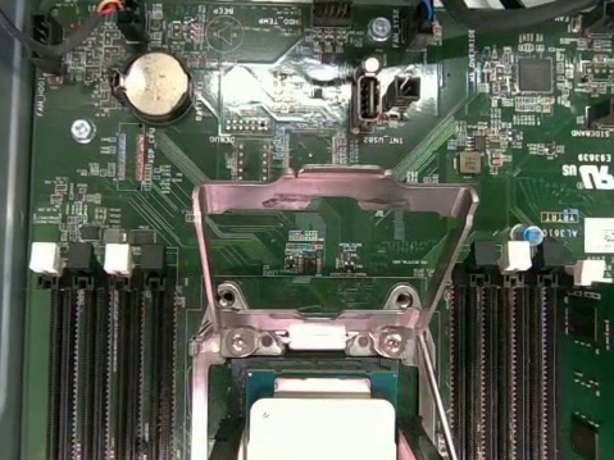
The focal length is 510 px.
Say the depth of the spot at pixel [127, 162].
16 centimeters
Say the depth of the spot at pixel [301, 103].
16 centimeters
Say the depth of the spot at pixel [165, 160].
16 centimeters
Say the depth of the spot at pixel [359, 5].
17 centimeters
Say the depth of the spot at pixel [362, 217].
16 centimeters
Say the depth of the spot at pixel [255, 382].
15 centimeters
